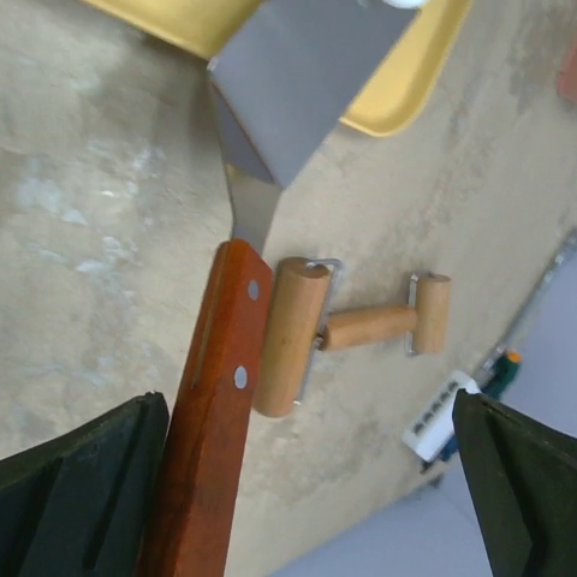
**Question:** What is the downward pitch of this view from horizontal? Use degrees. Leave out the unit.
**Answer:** 40

